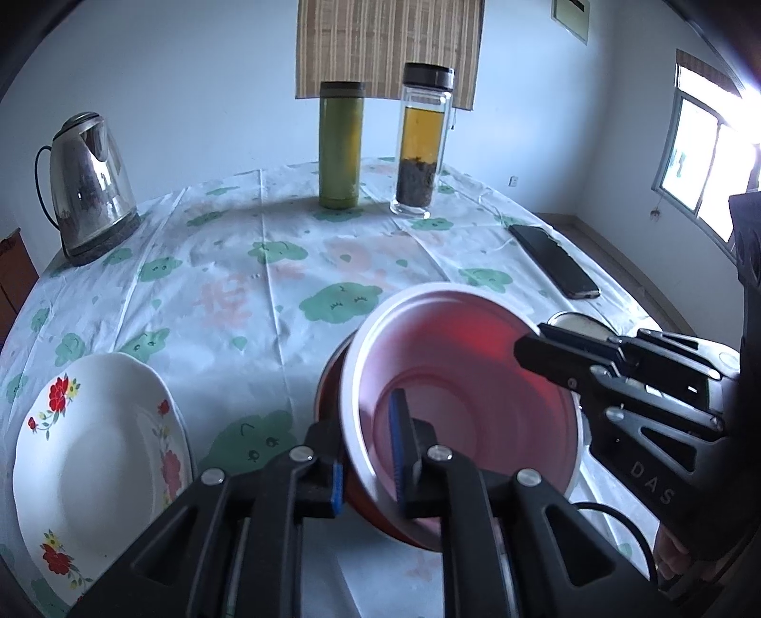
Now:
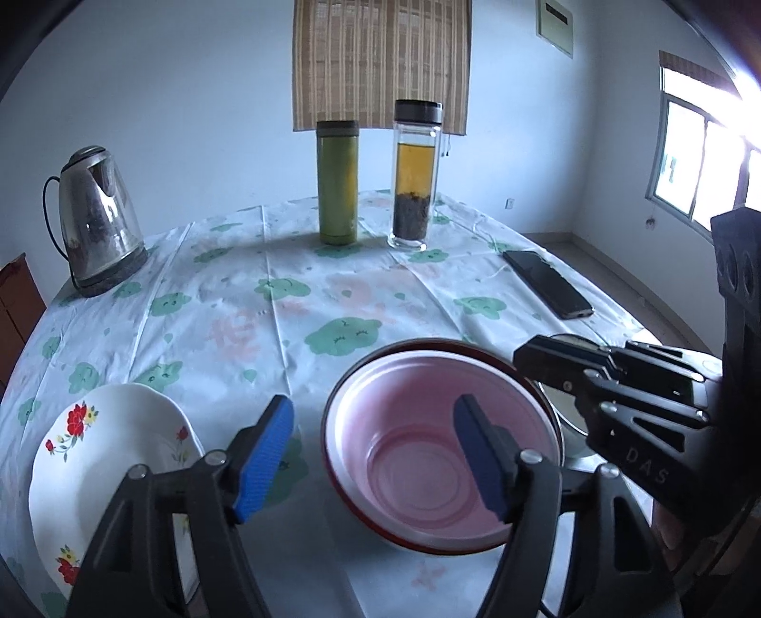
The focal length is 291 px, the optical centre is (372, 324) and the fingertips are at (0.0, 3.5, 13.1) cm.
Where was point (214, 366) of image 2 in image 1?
[202, 333]
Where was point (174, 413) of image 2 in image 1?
[156, 384]
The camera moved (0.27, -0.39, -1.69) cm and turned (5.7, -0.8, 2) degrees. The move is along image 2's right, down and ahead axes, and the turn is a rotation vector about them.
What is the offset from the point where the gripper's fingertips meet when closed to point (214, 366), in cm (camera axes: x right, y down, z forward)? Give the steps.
Same point in image 1: (202, 333)
Lens distortion: too large to triangulate
Depth by eye ≈ 23.1 cm
Right of the camera ≈ -14.0 cm
Down from the camera ≈ 3.7 cm
From the fingertips = (right, down, depth) - fingertips = (-14.0, 3.7, 23.1) - (0.0, 3.5, 13.1) = (-14.0, 0.2, 10.0) cm
Between the fingers? no
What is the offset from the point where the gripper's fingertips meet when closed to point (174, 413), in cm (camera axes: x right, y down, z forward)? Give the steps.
Same point in image 1: (156, 384)
Lens distortion: too large to triangulate
Depth by eye ≈ 14.6 cm
Right of the camera ≈ -12.4 cm
Down from the camera ≈ 5.6 cm
From the fingertips = (right, down, depth) - fingertips = (-12.4, 5.6, 14.6) - (0.0, 3.5, 13.1) = (-12.4, 2.1, 1.5) cm
Between the fingers? no
